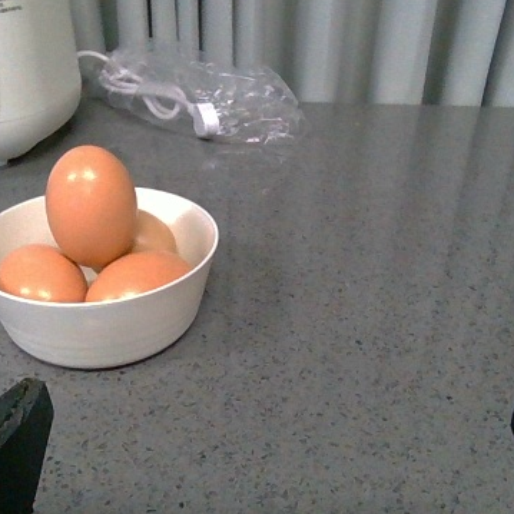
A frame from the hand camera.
> Could you estimate how far the white bowl near (115,332) is from the fingertips of the gripper?
A: 6.0 inches B: 12.2 inches
A
